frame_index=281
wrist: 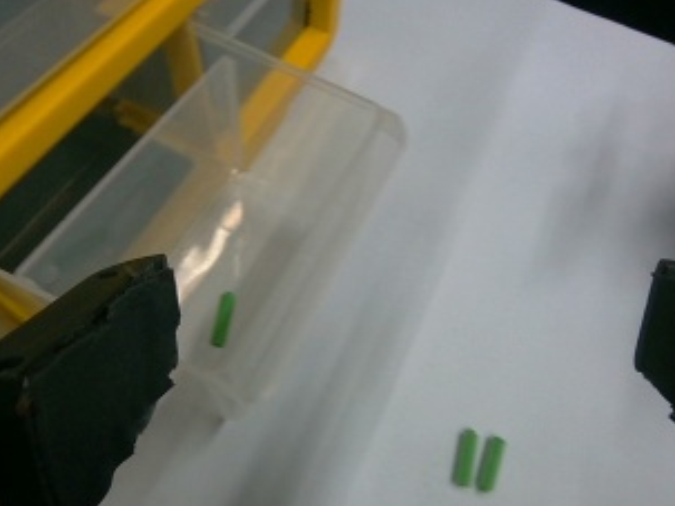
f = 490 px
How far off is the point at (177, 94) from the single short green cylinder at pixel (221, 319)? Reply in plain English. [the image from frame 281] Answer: Around 0.111 m.
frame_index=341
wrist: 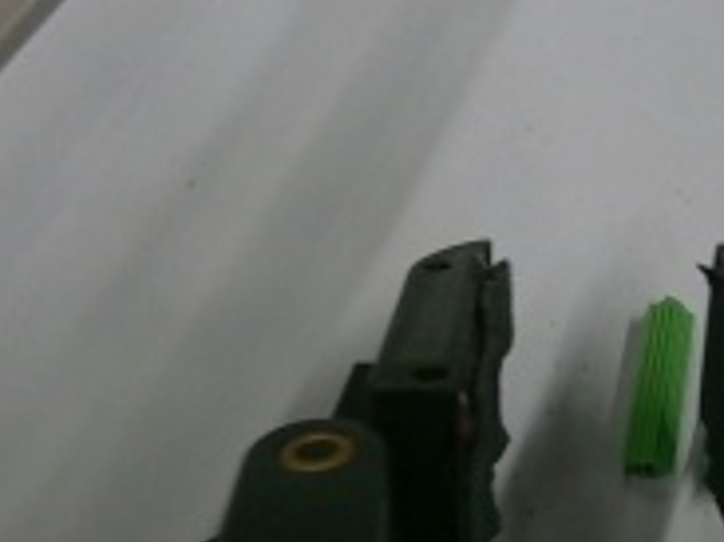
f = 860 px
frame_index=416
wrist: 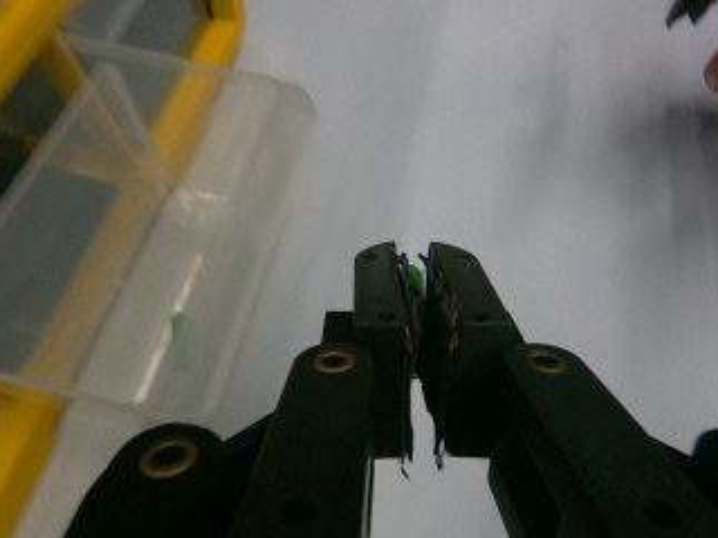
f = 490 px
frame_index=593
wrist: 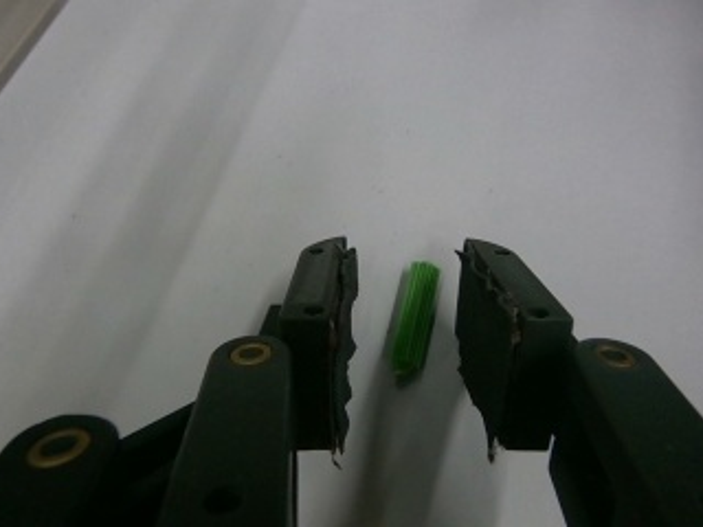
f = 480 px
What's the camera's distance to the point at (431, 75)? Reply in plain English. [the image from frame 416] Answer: It's about 0.315 m away.
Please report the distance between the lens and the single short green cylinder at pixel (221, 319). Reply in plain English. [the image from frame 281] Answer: The single short green cylinder at pixel (221, 319) sits about 0.246 m away.
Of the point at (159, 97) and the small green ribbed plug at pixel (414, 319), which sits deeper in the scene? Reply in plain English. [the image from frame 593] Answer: Probably the point at (159, 97).
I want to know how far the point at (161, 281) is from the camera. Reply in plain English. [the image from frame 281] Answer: Approximately 0.085 m.
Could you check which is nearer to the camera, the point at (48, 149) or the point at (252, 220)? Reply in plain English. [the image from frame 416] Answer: It's the point at (48, 149).
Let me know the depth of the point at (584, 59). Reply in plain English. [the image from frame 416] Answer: Approximately 0.325 m.
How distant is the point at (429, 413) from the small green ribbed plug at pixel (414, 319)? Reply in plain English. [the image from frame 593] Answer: Somewhere around 0.021 m.
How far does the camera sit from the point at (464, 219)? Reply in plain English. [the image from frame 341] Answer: Somewhere near 0.129 m.
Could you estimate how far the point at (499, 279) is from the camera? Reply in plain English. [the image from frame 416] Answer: The point at (499, 279) sits about 0.252 m away.
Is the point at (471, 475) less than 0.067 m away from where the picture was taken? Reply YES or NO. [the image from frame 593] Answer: NO
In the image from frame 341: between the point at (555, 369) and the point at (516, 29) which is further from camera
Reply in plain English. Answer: The point at (516, 29) is further.
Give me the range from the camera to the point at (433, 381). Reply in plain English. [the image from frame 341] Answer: Approximately 0.075 m.
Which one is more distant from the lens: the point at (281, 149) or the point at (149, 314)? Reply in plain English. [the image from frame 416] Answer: It would be the point at (149, 314).
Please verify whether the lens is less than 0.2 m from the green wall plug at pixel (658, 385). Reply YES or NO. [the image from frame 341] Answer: YES
